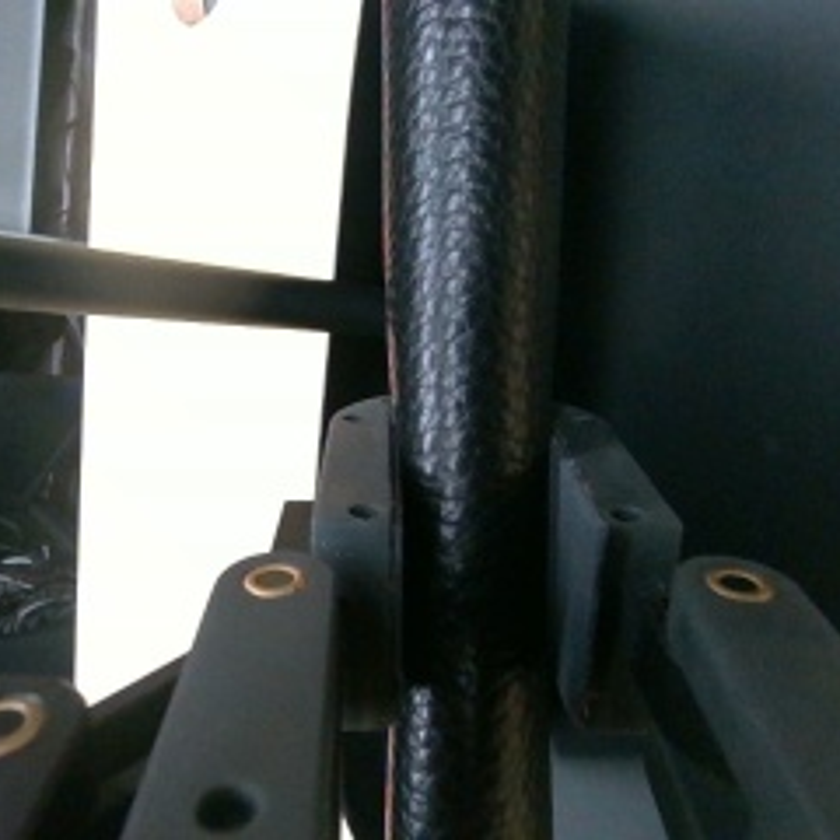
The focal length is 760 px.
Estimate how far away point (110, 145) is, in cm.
33.5
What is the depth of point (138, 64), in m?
0.313
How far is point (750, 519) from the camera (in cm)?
15.2
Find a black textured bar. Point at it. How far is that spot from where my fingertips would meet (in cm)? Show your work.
Where the fingertips would meet: at (453, 471), depth ≈ 11.4 cm
Black textured bar: at (474, 54), depth ≈ 8.5 cm
Forward = object depth - fingertip depth = 8.5 - 11.4 = -2.9 cm
Right of the fingertips ≈ 0.0 cm
Down from the fingertips ≈ -4.9 cm
Straight-line distance = √(forward² + right² + down²) = √((-2.9)² + 0.0² + (-4.9)²) = 5.7 cm
